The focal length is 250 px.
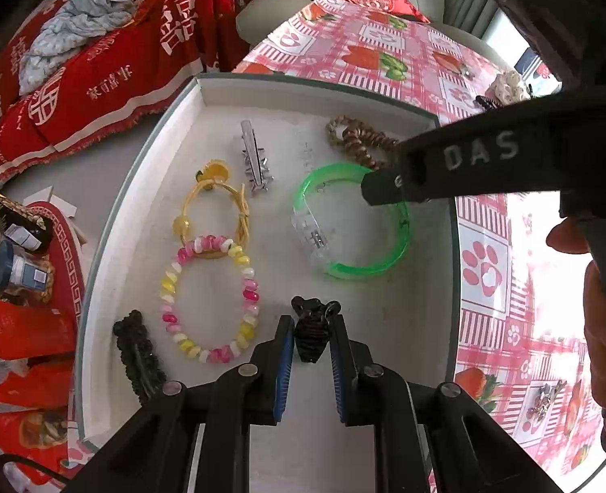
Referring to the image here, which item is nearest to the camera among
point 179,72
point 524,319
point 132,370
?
point 132,370

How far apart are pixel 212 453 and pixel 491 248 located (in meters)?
0.23

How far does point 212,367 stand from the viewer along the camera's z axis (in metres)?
0.12

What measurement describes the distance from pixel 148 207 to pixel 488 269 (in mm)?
266

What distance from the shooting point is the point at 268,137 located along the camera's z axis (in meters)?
0.18

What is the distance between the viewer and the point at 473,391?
13.0 centimetres

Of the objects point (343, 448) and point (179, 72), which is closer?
point (343, 448)

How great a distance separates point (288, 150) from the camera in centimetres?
17.6

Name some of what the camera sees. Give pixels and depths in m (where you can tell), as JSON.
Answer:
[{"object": "white tray", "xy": [120, 208], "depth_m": 0.125}, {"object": "silver clip", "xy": [253, 160], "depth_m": 0.163}, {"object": "black clip", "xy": [140, 358], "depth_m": 0.117}, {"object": "green bangle", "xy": [361, 271]}, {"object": "yellow cord bracelet", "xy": [189, 225]}]

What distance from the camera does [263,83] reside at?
6.79 inches

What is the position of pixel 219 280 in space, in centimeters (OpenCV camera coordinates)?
(-5.0, 1.9, 14.1)

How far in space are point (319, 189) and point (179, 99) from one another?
0.448ft

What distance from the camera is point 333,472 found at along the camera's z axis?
0.11 meters

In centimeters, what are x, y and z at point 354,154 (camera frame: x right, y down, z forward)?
(3.6, -6.7, 16.9)

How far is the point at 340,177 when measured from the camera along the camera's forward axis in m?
0.17

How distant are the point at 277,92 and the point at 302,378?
20.9 centimetres

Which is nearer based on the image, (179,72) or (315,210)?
(315,210)

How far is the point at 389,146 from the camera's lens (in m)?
0.17
